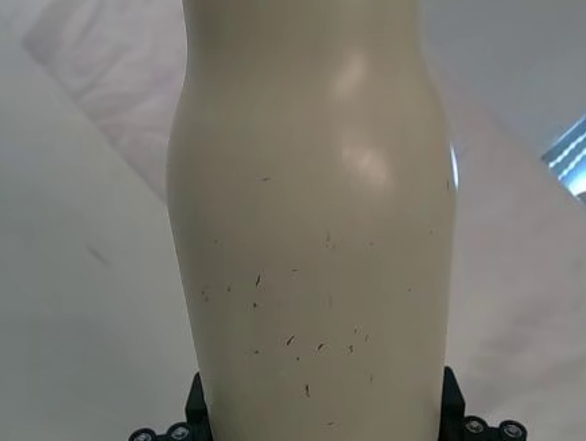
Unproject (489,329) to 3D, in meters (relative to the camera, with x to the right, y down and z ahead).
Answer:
(0.201, 0.112, 0.539)

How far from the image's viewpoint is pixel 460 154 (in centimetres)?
53.2

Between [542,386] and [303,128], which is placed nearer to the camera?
[303,128]

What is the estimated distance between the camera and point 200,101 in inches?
4.11

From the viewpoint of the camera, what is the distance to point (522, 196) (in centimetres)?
52.3

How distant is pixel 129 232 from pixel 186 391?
0.161 m

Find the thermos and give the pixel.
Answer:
(313, 232)

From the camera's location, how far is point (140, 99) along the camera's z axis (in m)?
0.597

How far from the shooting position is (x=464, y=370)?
1.797 feet

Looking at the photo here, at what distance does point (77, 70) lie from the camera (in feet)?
2.006

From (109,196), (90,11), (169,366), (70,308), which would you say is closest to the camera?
(70,308)

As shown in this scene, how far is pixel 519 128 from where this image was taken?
0.726 metres

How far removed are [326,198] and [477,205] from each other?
46.8 centimetres

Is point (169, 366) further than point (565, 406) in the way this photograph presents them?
No

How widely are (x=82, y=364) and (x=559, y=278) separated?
0.444m

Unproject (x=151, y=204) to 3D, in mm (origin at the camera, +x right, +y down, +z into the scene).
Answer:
(-142, -16, 536)

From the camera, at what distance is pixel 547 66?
2.314ft

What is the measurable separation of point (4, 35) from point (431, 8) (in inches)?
20.15
